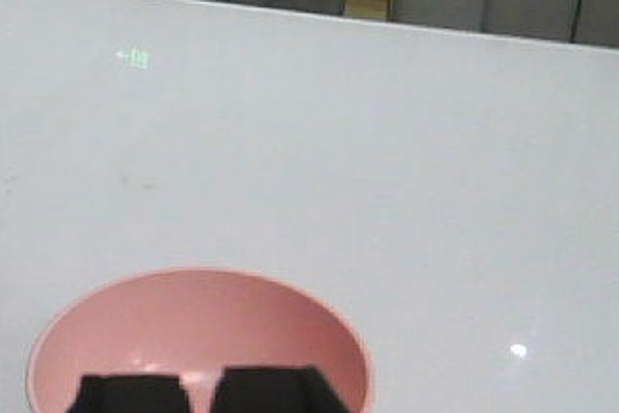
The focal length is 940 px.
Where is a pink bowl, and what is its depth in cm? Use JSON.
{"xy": [191, 322], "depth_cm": 42.9}
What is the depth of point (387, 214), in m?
0.591
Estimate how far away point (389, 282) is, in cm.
52.5
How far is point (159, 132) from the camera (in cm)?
69.5
